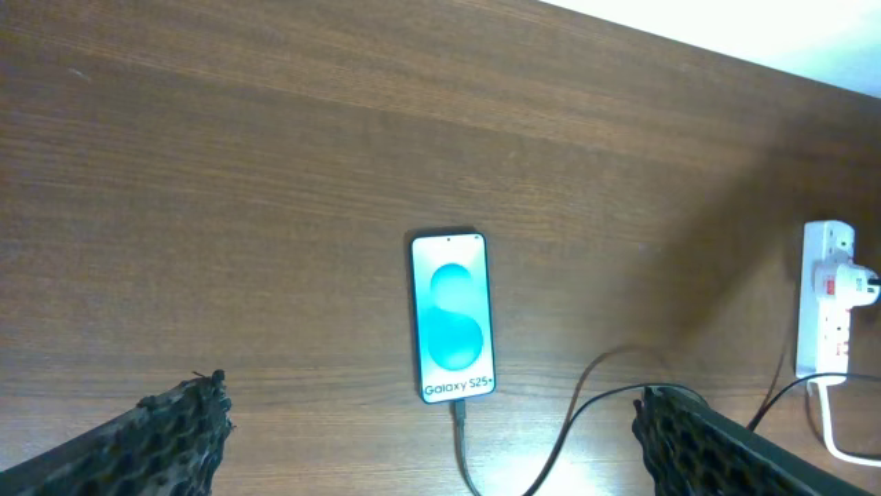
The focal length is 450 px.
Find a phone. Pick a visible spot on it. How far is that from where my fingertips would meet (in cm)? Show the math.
Where the fingertips would meet: at (437, 408), depth ~ 9.5 cm
Phone: at (448, 255), depth ~ 42.7 cm
Forward = object depth - fingertip depth = 42.7 - 9.5 = 33.2 cm
Right of the fingertips ~ 0.7 cm
Down from the fingertips ~ -2.8 cm
Total distance = sqrt(forward**2 + right**2 + down**2) = sqrt(33.2**2 + 0.7**2 + (-2.8)**2) = 33.3 cm
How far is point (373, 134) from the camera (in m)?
0.422
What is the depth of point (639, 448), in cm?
49.8
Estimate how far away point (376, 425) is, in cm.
41.3
